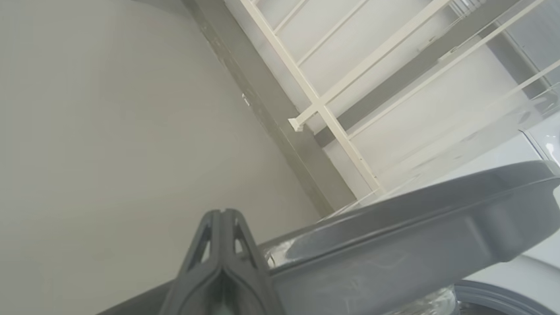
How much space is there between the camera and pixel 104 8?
1072 mm

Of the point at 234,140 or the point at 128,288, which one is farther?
the point at 234,140

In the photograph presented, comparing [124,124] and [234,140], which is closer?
[124,124]

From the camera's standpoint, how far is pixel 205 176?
0.958m

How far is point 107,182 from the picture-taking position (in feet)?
2.343

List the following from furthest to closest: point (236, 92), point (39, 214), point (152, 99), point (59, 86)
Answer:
point (236, 92)
point (152, 99)
point (59, 86)
point (39, 214)

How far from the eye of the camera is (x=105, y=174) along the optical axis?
2.366 feet

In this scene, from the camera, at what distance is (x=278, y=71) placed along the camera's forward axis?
1370 mm

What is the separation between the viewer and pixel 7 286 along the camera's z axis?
0.469 metres

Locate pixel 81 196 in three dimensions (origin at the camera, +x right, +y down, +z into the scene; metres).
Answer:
(-0.432, 0.085, 0.651)

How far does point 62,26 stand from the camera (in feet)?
2.915

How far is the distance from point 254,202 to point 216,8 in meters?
0.896

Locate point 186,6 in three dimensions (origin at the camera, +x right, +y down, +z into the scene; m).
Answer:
(-0.419, -0.685, 1.418)

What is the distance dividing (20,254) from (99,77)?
1.808ft

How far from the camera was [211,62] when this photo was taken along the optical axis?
4.464 ft

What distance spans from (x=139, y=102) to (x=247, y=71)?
49.7 cm

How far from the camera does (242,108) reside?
132.2 cm

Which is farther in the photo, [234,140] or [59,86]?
[234,140]

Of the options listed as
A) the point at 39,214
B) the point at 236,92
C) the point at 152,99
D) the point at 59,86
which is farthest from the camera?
the point at 236,92

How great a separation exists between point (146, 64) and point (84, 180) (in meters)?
0.539

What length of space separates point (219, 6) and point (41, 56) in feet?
2.773

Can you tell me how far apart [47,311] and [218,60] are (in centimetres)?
112.2

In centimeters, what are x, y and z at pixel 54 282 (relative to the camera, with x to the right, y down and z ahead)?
(-40.6, 22.9, 52.6)
